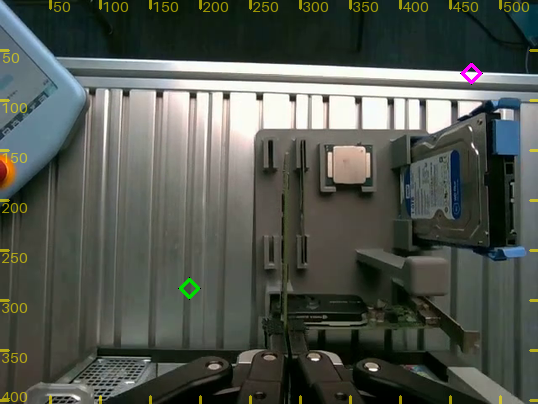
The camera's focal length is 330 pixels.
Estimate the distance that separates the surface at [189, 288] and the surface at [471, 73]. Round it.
43cm.
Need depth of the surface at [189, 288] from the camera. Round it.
38cm.
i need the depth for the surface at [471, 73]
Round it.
41cm.
